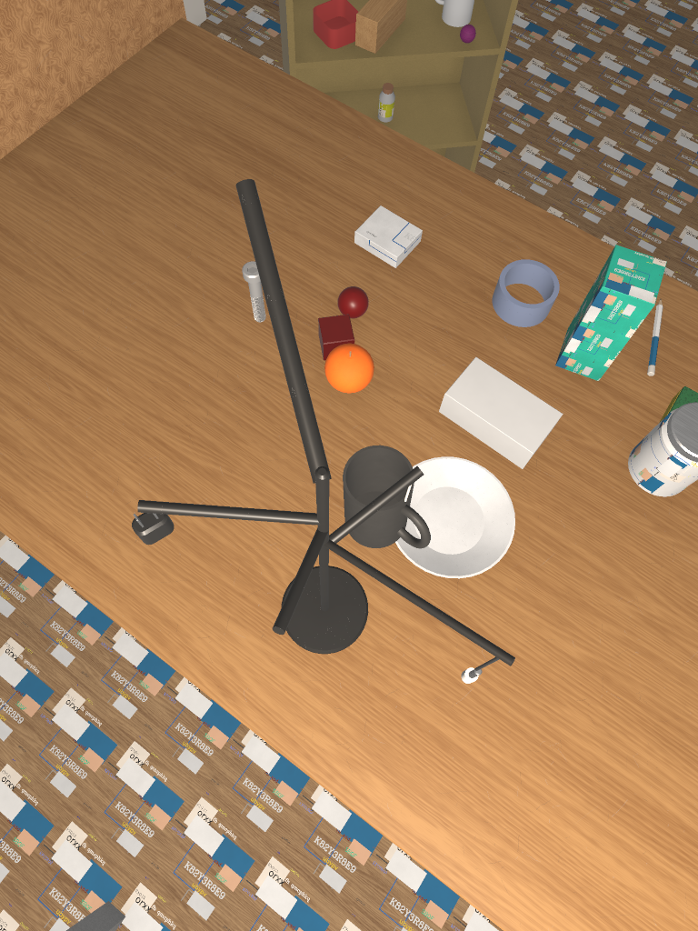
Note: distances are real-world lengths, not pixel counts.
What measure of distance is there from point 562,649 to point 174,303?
0.757 meters

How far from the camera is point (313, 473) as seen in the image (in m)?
0.441

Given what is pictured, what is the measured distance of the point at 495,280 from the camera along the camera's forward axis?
3.530 ft

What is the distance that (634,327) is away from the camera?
0.881 meters

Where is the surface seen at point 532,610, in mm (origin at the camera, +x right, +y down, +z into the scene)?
(239, 189, 869)

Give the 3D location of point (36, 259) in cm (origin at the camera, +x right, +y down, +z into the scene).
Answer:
(-50.0, -32.9, 106.5)

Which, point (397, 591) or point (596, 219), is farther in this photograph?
point (596, 219)

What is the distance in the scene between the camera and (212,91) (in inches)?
48.25

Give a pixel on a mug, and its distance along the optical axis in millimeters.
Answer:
(371, 483), 738 millimeters

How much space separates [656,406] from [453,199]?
0.485 meters

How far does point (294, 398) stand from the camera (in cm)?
43.8

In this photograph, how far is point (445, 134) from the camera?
1946mm

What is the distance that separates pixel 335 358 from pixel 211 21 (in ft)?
7.532

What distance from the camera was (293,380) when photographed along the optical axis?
1.431 feet

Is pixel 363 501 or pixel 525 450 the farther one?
pixel 525 450

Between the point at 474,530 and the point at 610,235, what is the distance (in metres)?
1.693

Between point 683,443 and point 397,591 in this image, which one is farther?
point 683,443

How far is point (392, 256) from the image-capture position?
106.1cm
